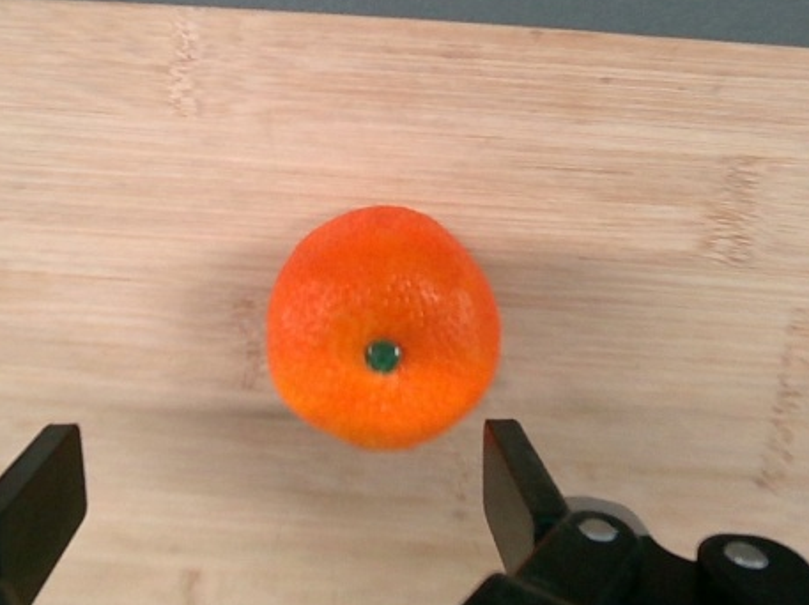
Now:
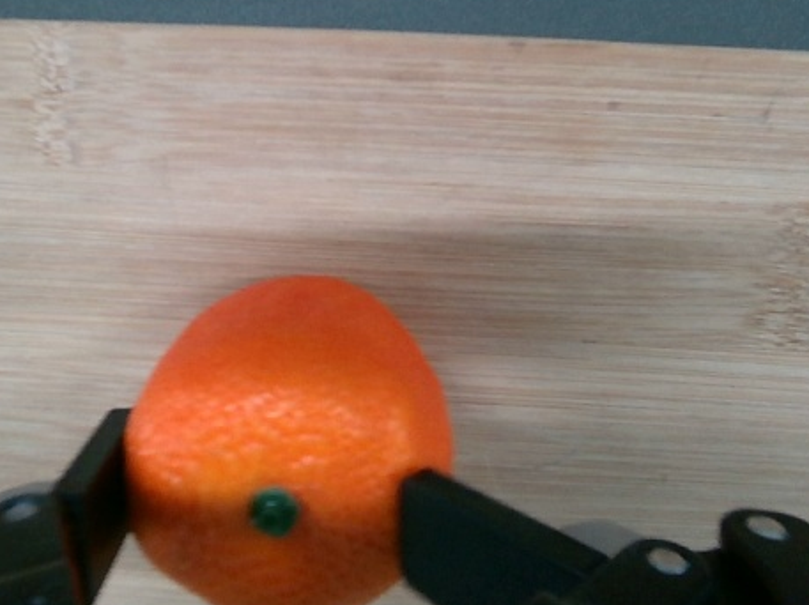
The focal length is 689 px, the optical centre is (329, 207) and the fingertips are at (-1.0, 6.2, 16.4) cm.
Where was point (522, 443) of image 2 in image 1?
[533, 337]
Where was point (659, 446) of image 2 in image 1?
[634, 340]
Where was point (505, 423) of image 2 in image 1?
[519, 321]
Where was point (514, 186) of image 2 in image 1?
[531, 139]
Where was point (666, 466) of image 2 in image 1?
[639, 355]
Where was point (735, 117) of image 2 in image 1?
[694, 90]
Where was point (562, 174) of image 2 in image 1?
[567, 130]
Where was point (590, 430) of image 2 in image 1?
[583, 327]
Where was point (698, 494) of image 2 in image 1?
[662, 378]
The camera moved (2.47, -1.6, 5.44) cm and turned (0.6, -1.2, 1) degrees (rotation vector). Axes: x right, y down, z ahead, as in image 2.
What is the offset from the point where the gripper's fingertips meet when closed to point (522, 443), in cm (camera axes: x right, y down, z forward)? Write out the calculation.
Same point in image 1: (533, 337)
Lens distortion: small
With the camera's turn undone = (533, 337) rotated by (-0.6, 1.2, -1) degrees = (552, 342)
Disparity in y = 342 - 443 = -101 px
Pixels from centre = 342 - 207 = 135 px
Depth = (focal length · move down - pixels from centre · move ahead) / disparity = (689 · (-1.6) - 135 · 5.44) / (-101) = (-1102.4 - 734.4) / (-101) = -1836.8 / (-101) = 18.2 cm
Right of the camera = (x - centre x) · depth / focal length = (522 - 329) · 18.2 / 689 = 5.1 cm
Down from the camera = (y - centre y) · depth / focal length = (443 - 207) · 18.2 / 689 = 6.2 cm
From the fingertips = (right, down, depth) - fingertips = (5.1, 6.2, 18.2) - (-1.0, 6.2, 16.4) = (6.1, 0.0, 1.8) cm
Is that point where the fingertips would close? no
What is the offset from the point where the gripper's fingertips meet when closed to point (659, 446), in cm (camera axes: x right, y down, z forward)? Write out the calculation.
Same point in image 1: (634, 340)
Lens distortion: small
With the camera's turn undone = (634, 340) rotated by (-0.6, 1.2, -1) degrees = (654, 343)
Disparity in y = 343 - 446 = -103 px
Pixels from centre = 343 - 207 = 136 px
Depth = (focal length · move down - pixels from centre · move ahead) / disparity = (689 · (-1.6) - 136 · 5.44) / (-103) = (-1102.4 - 739.84) / (-103) = -1842.24 / (-103) = 17.9 cm
Right of the camera ≈ 8.7 cm
Down from the camera ≈ 6.3 cm
From the fingertips = (right, down, depth) - fingertips = (8.7, 6.3, 17.9) - (-1.0, 6.2, 16.4) = (9.7, 0.1, 1.5) cm
Is that point where the fingertips would close? no
